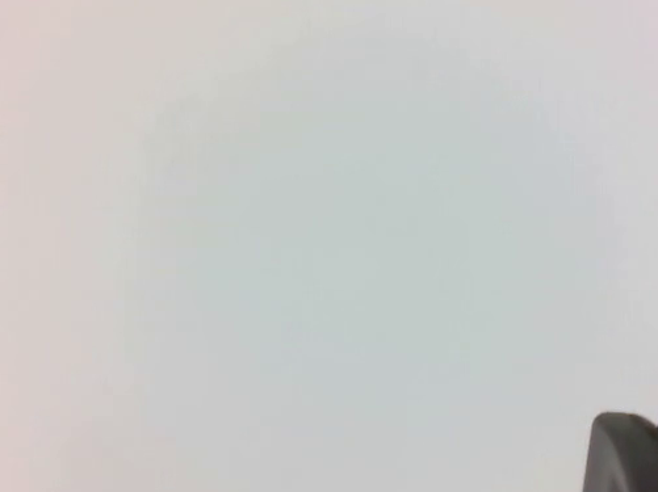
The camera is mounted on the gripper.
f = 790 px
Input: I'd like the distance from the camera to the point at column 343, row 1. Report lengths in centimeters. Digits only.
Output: 44.1
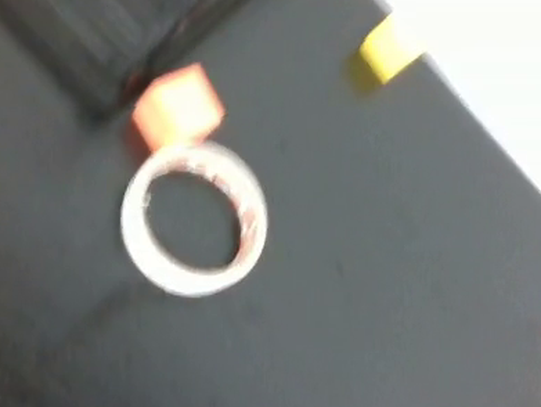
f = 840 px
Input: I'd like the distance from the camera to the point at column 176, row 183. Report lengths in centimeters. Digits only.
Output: 56.4
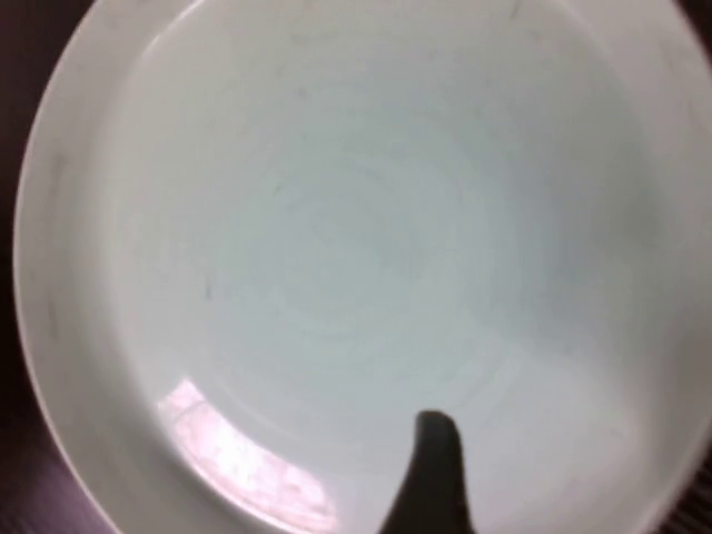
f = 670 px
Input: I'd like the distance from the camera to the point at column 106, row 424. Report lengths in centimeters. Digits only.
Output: 22.7
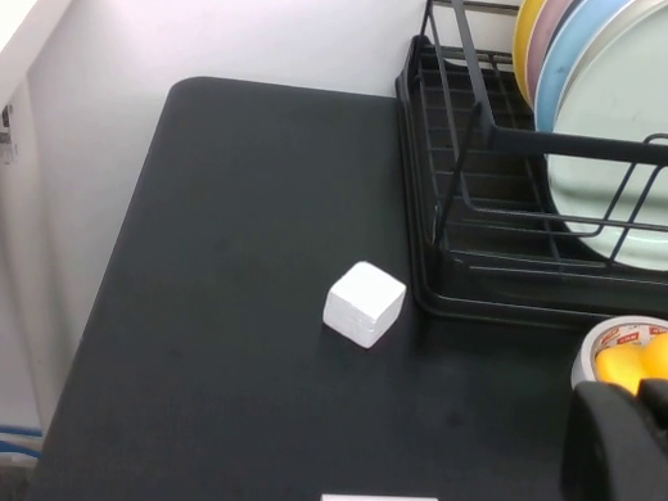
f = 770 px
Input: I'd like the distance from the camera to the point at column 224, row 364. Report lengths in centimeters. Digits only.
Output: 44.1
